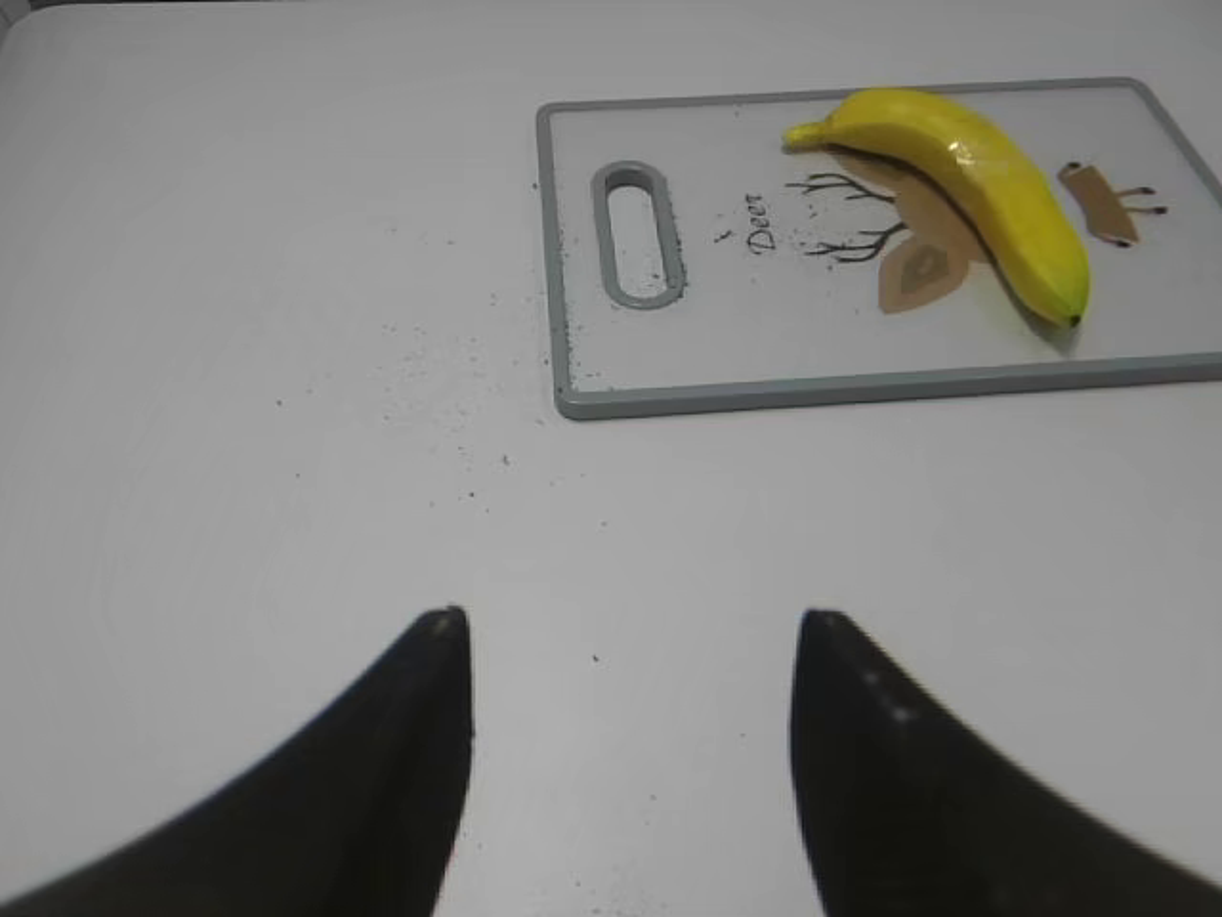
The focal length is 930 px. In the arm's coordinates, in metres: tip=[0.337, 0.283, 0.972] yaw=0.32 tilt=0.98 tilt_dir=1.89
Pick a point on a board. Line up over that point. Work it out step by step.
Board: pixel (736, 306)
Spot straight below the gripper: below the image
Offset right in the image ≈ 0.055 m
Offset up in the image ≈ 0.268 m
Image right, in the arm's axes = (cos(yaw), sin(yaw)) = (cos(0.32), sin(0.32)) = (0.949, 0.315)
Image up, in the arm's axes = (-sin(yaw), cos(yaw)) = (-0.315, 0.949)
Move = offset right × image right + offset up × image up = 0.055 × (0.949, 0.315) + 0.268 × (-0.315, 0.949) = (-0.032, 0.272) m
Target = tip + move = (0.337, 0.283) + (-0.032, 0.272) = (0.305, 0.555) m
Distance to move = √((-0.032)² + 0.272²) = 0.274 m
Lined up before moving (within 0.02 m)? 0.274 ≥ 0.02, so no
